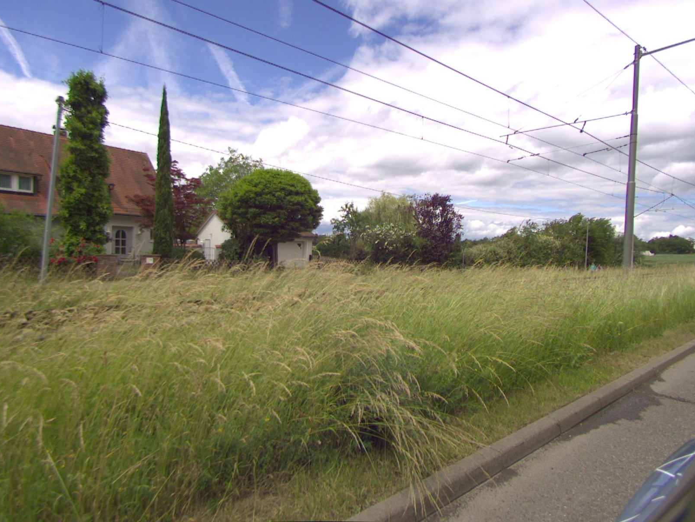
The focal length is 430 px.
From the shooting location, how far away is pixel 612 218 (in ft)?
187

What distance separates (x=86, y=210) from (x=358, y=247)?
23.7 metres

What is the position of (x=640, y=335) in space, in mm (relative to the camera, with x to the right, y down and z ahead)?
(4891, 1192, 7508)

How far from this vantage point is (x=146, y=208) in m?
23.4

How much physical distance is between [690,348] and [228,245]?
2287 centimetres

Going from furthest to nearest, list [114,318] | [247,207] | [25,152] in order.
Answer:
[25,152], [247,207], [114,318]

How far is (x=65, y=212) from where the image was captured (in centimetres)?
1785

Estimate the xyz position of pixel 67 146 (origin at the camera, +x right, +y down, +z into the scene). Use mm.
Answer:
(-11940, -4661, 17663)

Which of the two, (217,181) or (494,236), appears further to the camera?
(494,236)

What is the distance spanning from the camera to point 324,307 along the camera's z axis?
536 cm

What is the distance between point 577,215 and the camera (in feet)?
181

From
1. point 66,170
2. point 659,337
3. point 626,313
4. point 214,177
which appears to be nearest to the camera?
point 626,313

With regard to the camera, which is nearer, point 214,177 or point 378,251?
point 378,251

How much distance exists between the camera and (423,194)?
34.3 m

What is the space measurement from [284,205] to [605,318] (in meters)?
18.3

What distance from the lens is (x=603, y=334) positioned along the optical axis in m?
6.54

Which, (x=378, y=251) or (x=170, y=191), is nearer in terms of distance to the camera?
(x=170, y=191)

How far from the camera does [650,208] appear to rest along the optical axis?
4357 cm

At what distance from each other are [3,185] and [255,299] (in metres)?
26.0

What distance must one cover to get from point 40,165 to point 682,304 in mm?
31712

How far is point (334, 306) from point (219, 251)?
23920 millimetres

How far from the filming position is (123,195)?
2882 cm

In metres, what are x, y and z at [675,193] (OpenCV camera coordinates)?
(30.61, -6.11, 42.07)
